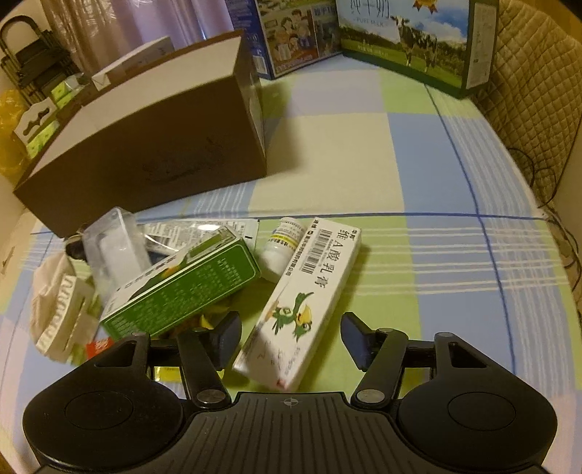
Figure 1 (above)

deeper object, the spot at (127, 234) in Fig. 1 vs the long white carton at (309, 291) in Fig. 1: The spot at (127, 234) in Fig. 1
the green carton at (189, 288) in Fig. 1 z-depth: 0.16 m
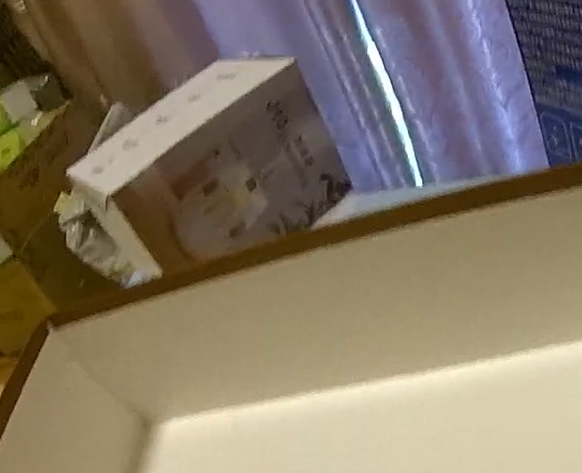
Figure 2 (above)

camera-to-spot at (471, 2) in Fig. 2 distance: 1.20 m
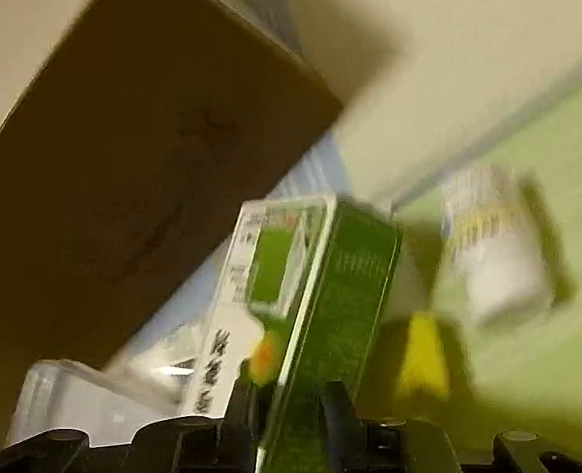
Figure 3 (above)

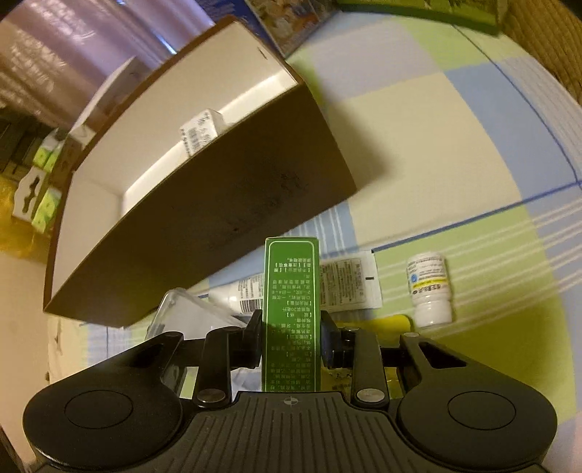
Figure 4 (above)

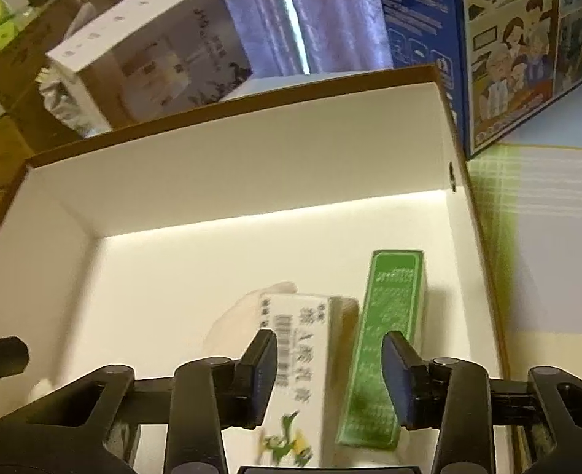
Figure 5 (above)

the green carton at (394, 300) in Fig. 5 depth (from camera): 0.24 m
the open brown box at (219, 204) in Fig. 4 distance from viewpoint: 0.19 m
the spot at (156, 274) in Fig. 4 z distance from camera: 0.24 m
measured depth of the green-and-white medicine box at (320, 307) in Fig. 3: 0.14 m
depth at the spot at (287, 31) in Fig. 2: 1.41 m
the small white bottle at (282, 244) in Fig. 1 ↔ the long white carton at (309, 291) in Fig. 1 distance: 0.05 m
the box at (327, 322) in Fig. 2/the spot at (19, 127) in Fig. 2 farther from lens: The spot at (19, 127) in Fig. 2
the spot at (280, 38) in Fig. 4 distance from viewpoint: 0.32 m
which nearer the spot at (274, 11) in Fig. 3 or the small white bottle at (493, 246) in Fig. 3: The small white bottle at (493, 246) in Fig. 3
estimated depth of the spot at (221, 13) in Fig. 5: 0.46 m
